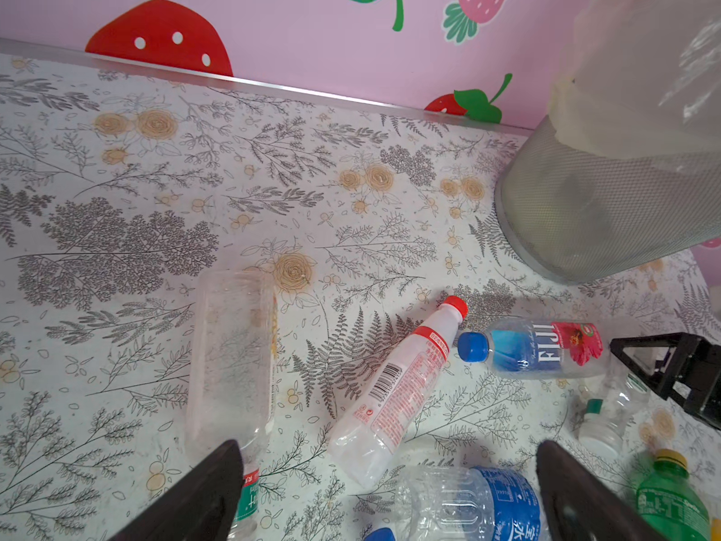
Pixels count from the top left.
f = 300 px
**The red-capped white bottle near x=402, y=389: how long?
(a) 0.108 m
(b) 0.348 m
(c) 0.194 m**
(c)

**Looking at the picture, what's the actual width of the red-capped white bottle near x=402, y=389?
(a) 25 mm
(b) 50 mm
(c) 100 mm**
(b)

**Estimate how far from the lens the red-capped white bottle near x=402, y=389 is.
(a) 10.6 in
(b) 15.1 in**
(a)

